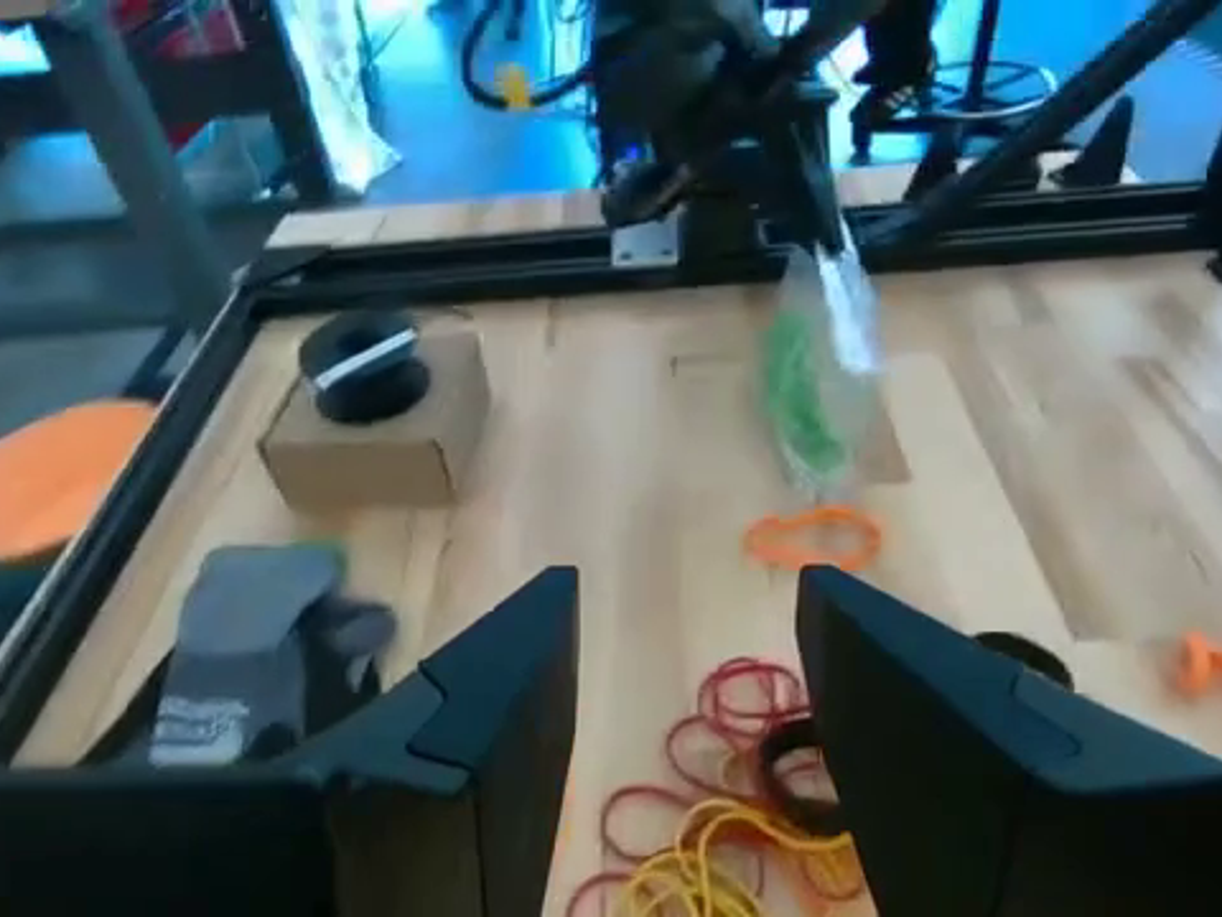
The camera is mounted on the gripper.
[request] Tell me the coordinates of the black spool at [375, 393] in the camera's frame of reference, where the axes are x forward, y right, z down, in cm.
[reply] (45.5, -13.6, -4.0)
